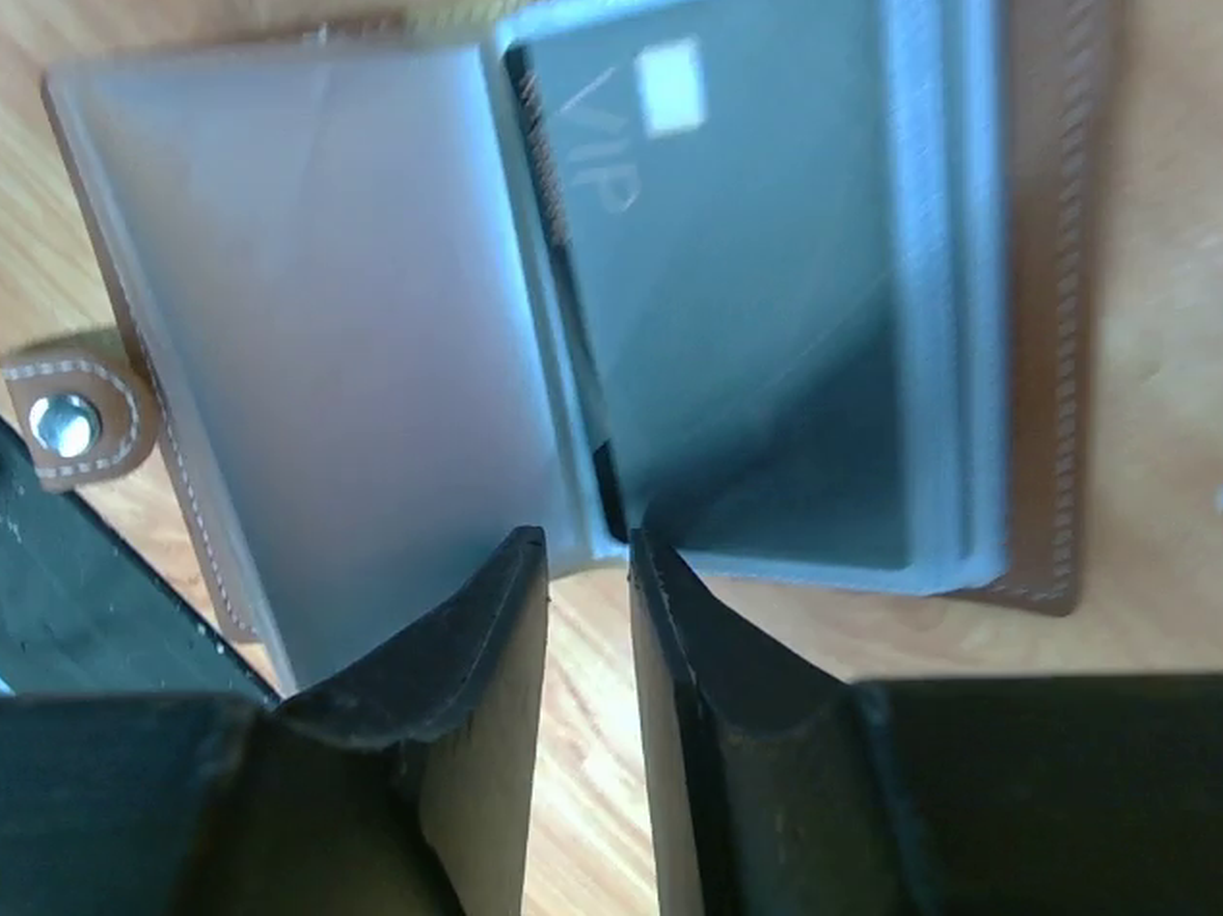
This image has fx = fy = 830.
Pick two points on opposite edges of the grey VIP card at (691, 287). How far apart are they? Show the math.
Physical size ≈ 4.8 cm
Edge pixels: (573, 295), (889, 274)
Size in the image = sqrt((889 - 573)^2 + (295 - 274)^2) = 317 px
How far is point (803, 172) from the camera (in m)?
0.109
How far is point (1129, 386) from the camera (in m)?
0.116
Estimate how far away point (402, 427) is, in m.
0.137
